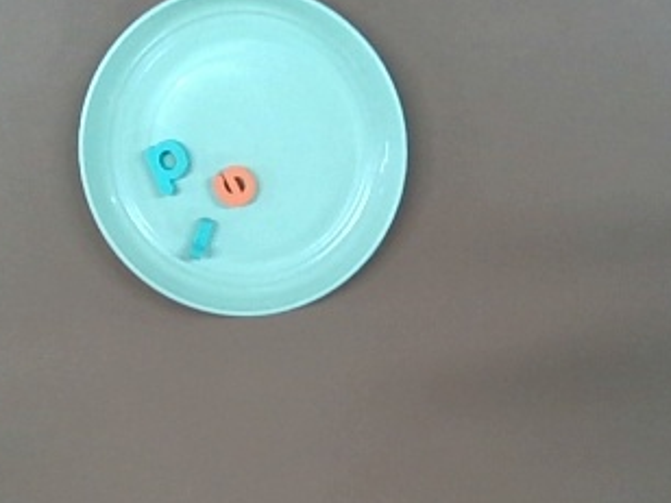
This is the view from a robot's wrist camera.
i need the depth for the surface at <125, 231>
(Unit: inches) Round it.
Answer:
Maybe 21 in.
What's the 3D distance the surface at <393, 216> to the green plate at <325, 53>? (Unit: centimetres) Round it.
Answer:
Just about 11 cm.
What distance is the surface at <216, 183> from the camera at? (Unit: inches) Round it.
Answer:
I'd say 21 in.
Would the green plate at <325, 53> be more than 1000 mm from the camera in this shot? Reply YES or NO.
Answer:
NO
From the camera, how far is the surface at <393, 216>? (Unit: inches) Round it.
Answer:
About 22 in.
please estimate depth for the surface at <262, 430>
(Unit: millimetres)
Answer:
The surface at <262, 430> sits about 576 mm away.
